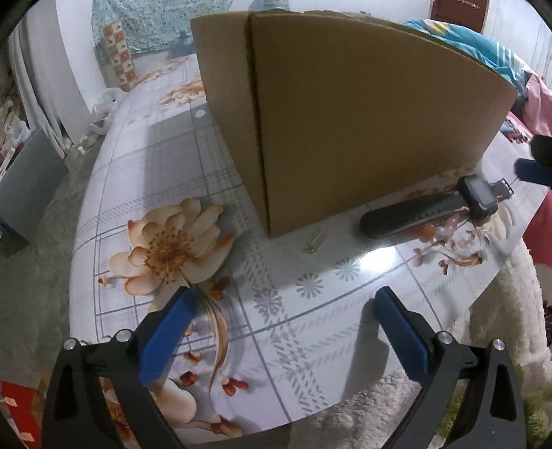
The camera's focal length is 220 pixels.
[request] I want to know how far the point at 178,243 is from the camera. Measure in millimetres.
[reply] 132 mm
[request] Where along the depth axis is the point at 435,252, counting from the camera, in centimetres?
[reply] 12.3 cm
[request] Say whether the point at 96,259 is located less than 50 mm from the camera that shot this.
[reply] no
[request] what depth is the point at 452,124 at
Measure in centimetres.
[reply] 10.3 cm
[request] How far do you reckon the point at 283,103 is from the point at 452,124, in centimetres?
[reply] 12.6 cm
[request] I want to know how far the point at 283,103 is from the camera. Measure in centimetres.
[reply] 6.3 cm
